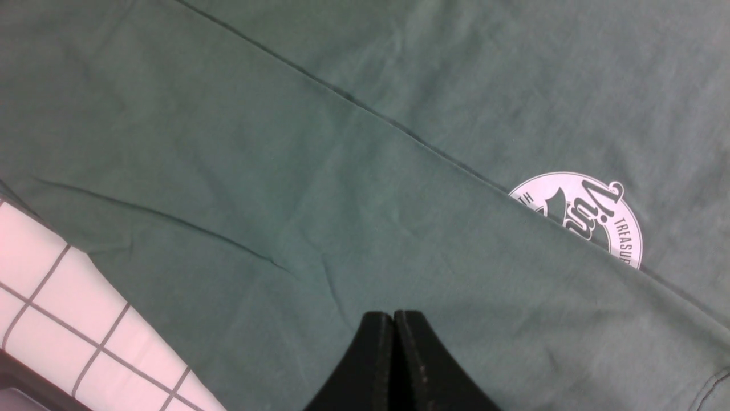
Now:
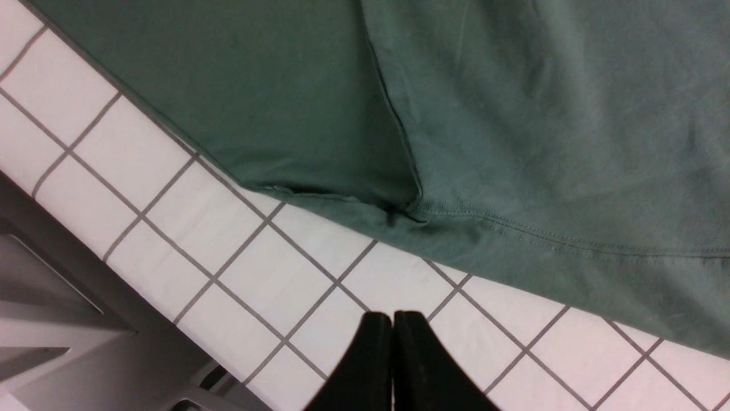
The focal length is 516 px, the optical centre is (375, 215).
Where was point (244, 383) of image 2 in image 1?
out of view
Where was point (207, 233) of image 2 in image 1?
[161, 351]
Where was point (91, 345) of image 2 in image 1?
out of view
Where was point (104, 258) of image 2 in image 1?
[73, 393]
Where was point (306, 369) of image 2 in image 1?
out of view
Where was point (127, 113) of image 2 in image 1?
[78, 259]
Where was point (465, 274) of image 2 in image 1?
hidden
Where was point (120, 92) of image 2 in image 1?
[70, 242]
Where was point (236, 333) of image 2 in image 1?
out of view
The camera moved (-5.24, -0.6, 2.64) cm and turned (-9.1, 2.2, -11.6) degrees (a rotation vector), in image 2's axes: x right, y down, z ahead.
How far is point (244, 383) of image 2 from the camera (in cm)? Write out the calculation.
Same point in image 1: out of view, so can't triangulate
Depth by eye ≈ 26.8 cm
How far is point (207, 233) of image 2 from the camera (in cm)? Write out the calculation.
Same point in image 1: (161, 351)
Lens distortion: small
Without the rotation = (161, 351) rotated by (9.1, -2.2, 11.6) degrees = (128, 221)
Disparity in x = 128 - 207 = -79 px
Pixels from centre = 128 - 375 = -247 px
Depth = (focal length * move right - pixels from centre * move ahead) / disparity = (516 * (-5.24) - (-247) * 2.64) / (-79) = (-2703.84 - (-652.08)) / (-79) = -2051.76 / (-79) = 26.0 cm
